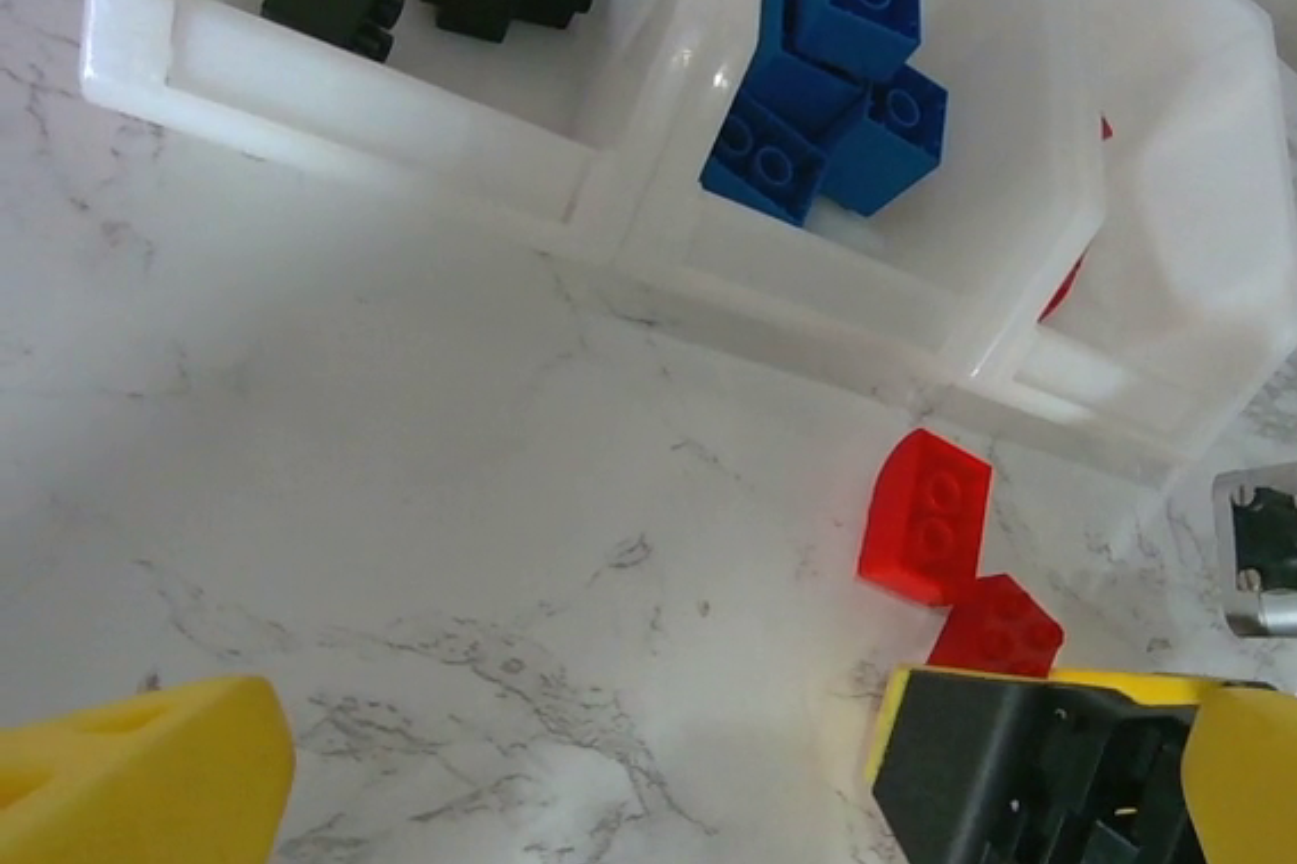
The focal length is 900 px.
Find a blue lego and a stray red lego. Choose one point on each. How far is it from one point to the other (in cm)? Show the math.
Blue lego: at (858, 7), depth ≈ 25.5 cm
Stray red lego: at (928, 500), depth ≈ 28.0 cm
Offset in the image plane ≈ 14.5 cm
Depth offset = 28.0 - 25.5 = 2.5 cm
Straight-line distance = √(offset in the image plane² + depth offset²) = √(14.5² + 2.5²) = 14.7 cm
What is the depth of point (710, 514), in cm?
26.5
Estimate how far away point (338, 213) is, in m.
0.233
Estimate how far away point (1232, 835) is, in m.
0.086
